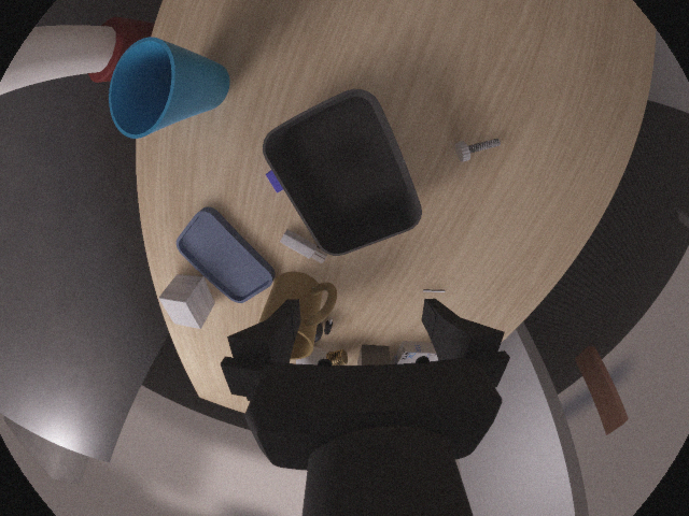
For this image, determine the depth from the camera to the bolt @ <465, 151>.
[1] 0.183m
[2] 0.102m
[1] 0.183m
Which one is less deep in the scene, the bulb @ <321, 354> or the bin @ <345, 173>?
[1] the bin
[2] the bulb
[1] the bin
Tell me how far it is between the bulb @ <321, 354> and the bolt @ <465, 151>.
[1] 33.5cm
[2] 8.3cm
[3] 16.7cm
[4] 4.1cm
[1] 33.5cm
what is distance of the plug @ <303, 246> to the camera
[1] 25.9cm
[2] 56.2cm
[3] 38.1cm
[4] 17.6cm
[1] 25.9cm
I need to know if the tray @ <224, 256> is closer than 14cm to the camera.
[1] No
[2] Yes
[1] No
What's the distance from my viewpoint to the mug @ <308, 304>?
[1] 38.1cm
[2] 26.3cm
[2] 26.3cm
